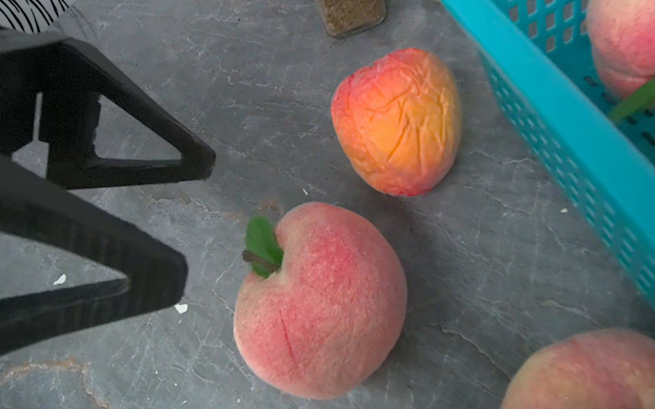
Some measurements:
<question>How far back from the lens is point (542, 104) (cm)?</question>
<answer>Approximately 11.3 cm.</answer>
<question>Estimate how far point (274, 235) lies from point (335, 312) in the physical scene. (Unit: cm)</question>
<answer>Approximately 5.0 cm.</answer>
<question>Say which is more distant from the camera: point (274, 235) or point (20, 170).</question>
<answer>Point (274, 235).</answer>
<question>Is point (274, 196) nearer to the camera than point (335, 312), or the other way round?</question>
<answer>Point (335, 312).</answer>
<question>Which is the closer of the two, point (618, 154) or point (246, 61)?</question>
<answer>Point (618, 154).</answer>
<question>Quick check: how far is point (20, 170) from point (246, 61) (cm)?</question>
<answer>Approximately 27.8 cm.</answer>
